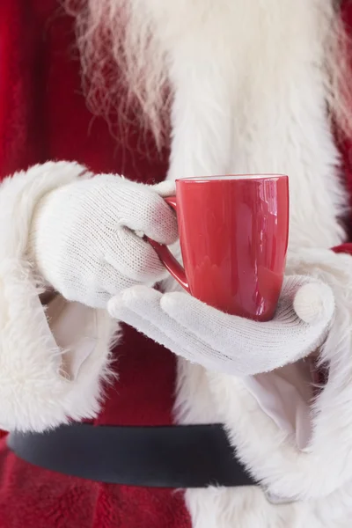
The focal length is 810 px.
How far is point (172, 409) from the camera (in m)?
0.862
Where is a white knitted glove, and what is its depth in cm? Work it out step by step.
Pixel: (230, 330)
Edge pixels: (108, 311), (326, 330)
Size in the image = √((326 − 108)² + (330 − 311)²) = 219 px
True size ≈ 17.0 cm
Distance = focal length × true size ÷ size in the image = 810 × 17.0 ÷ 219 = 62.9 cm
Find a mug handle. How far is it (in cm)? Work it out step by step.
Pixel: (169, 255)
Edge pixels: (164, 198), (186, 290)
Size in the image = √((186 − 164)² + (290 − 198)²) = 95 px
True size ≈ 8.0 cm
Distance = focal length × true size ÷ size in the image = 810 × 8.0 ÷ 95 = 68.2 cm
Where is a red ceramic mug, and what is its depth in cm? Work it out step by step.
Pixel: (232, 241)
Edge pixels: (225, 176), (239, 315)
Size in the image = √((239 − 225)² + (315 − 176)²) = 140 px
True size ≈ 10.7 cm
Distance = focal length × true size ÷ size in the image = 810 × 10.7 ÷ 140 = 61.9 cm
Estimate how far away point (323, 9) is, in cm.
84.6
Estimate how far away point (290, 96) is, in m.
0.835
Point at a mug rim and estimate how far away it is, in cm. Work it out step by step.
Pixel: (232, 177)
Edge pixels: (175, 180), (287, 175)
Size in the image = √((287 − 175)² + (180 − 175)²) = 112 px
True size ≈ 8.5 cm
Distance = focal length × true size ÷ size in the image = 810 × 8.5 ÷ 112 = 61.5 cm
